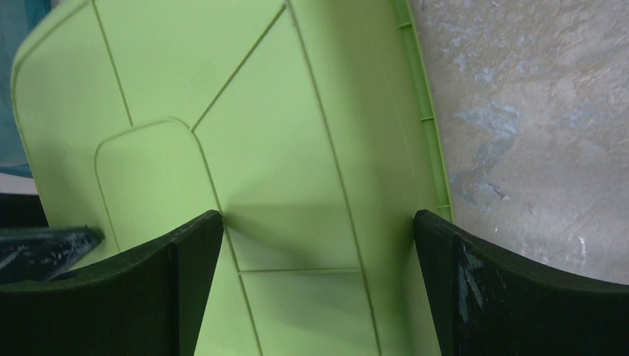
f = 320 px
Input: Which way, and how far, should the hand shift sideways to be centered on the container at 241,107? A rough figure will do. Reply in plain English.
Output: Taken left-right from the claw, the container at 241,107 is located 3 centimeters to the left.
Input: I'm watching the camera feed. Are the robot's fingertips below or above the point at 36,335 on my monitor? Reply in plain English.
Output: The robot's fingertips appear above the point at 36,335 in the photo.
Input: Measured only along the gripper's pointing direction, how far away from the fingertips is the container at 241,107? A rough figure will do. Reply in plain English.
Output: Depth-wise, along the approach, the container at 241,107 lies in front of the fingers by 3 centimeters.
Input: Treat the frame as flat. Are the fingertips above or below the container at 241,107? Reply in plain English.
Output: The fingertips appear below the container at 241,107 in the frame.
